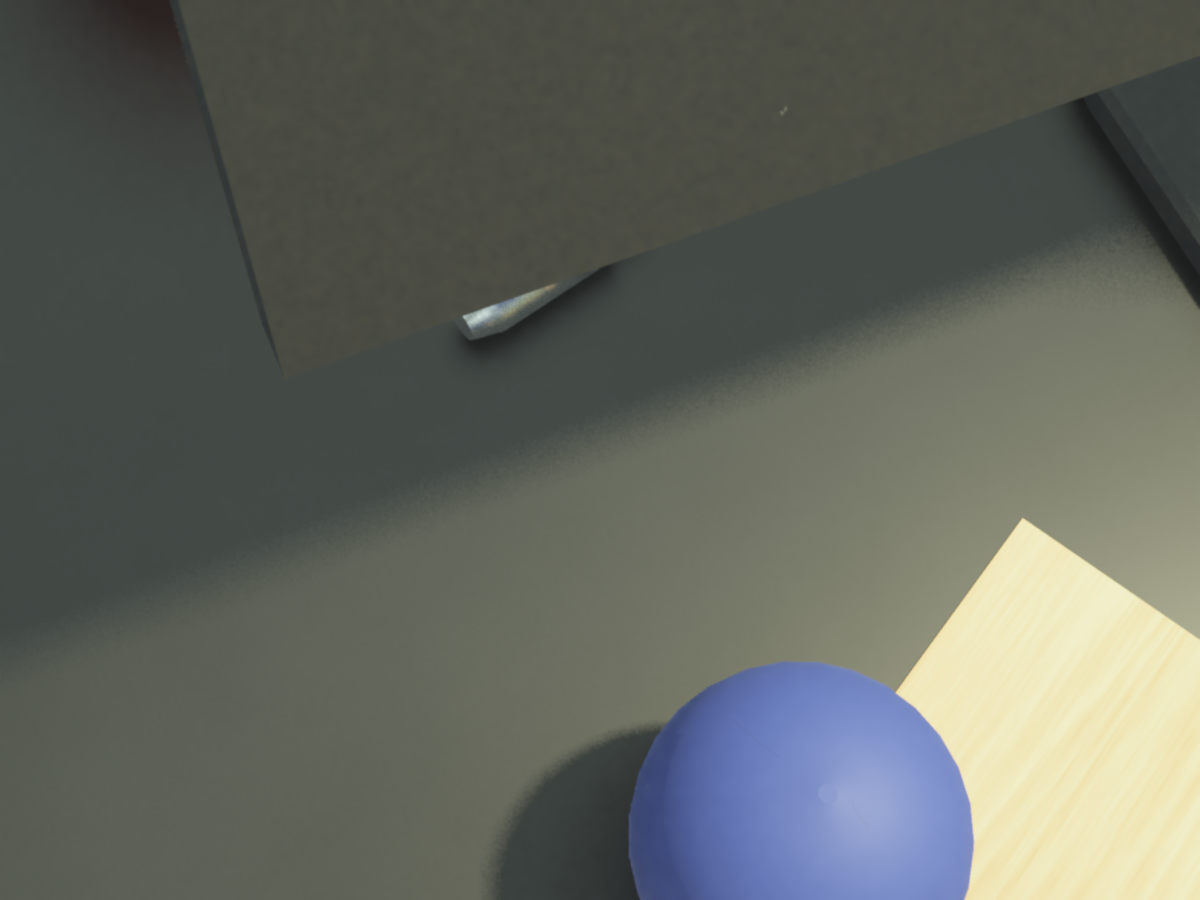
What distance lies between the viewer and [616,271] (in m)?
0.354

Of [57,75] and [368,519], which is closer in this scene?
[368,519]

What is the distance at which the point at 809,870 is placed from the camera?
24.8cm

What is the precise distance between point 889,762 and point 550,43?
0.137 meters

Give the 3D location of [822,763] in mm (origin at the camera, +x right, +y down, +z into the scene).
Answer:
(34, 48, 253)

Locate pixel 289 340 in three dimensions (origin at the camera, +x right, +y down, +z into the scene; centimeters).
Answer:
(-3.6, -1.3, 19.2)

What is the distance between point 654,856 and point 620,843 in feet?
0.137

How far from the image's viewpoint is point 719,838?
253mm

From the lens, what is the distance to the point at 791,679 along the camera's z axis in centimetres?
26.8

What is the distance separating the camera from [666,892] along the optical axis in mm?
261

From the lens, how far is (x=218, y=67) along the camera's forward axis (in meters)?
0.146

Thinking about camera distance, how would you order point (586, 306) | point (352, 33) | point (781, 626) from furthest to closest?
point (586, 306) → point (781, 626) → point (352, 33)

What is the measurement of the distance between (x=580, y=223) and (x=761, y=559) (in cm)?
14.5

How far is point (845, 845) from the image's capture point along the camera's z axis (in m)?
0.249

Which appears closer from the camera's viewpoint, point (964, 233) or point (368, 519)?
point (368, 519)

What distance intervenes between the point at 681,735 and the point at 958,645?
0.079 m

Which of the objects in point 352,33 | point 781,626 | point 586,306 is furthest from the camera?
point 586,306

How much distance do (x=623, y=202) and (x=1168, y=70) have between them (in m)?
0.221

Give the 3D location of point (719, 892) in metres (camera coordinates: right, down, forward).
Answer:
(0.018, 0.067, 0.253)

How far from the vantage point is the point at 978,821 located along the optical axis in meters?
0.308

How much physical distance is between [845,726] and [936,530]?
0.084 m

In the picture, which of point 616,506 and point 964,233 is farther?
point 964,233

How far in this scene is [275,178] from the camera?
164mm
